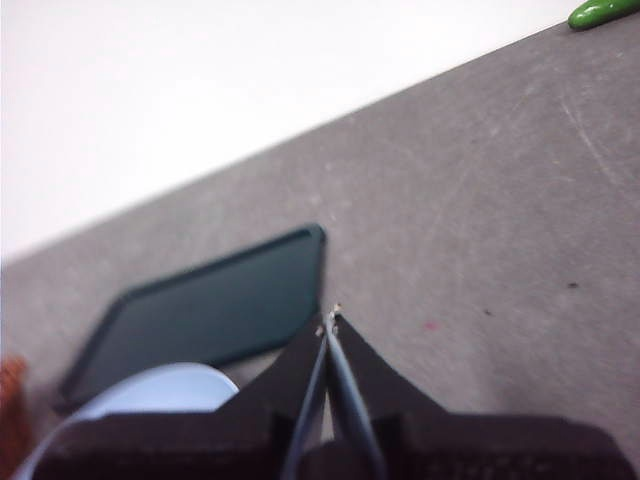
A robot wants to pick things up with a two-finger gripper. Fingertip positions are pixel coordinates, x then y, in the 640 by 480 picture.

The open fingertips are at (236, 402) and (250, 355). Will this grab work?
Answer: No

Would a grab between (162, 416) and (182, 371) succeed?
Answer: Yes

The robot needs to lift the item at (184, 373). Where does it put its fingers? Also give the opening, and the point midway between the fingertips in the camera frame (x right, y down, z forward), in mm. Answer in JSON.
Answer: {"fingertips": [[137, 435], [175, 363]], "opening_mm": 62, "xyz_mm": [-127, 118, 338]}

